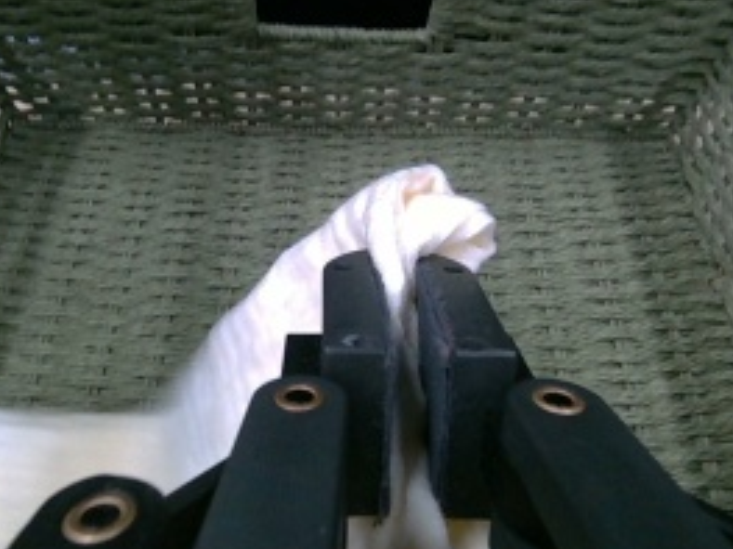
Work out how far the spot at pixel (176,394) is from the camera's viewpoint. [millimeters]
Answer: 246 millimeters
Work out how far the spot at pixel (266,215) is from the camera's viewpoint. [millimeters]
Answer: 307 millimeters
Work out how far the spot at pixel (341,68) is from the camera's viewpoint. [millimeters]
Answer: 301 millimeters
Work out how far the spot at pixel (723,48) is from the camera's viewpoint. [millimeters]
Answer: 296 millimeters
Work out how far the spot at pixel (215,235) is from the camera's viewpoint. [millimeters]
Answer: 298 millimeters
